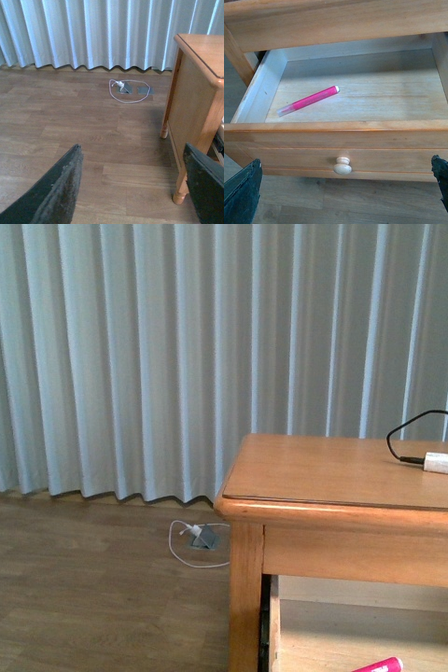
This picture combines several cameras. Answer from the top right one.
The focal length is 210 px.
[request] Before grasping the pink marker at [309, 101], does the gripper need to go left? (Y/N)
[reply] Y.
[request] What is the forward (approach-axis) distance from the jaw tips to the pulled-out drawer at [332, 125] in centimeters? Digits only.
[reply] 13.3
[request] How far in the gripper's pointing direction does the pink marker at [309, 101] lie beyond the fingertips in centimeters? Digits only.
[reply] 30.4
